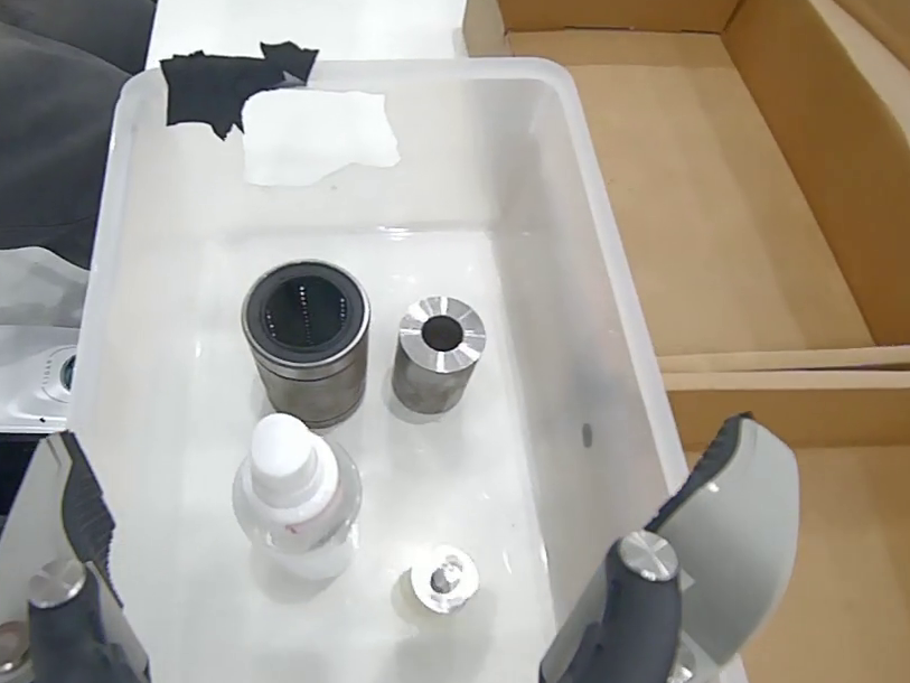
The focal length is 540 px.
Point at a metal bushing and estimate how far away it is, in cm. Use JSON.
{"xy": [308, 315], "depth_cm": 24.8}
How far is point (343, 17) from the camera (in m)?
0.397
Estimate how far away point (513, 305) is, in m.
0.296
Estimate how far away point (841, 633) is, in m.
0.235
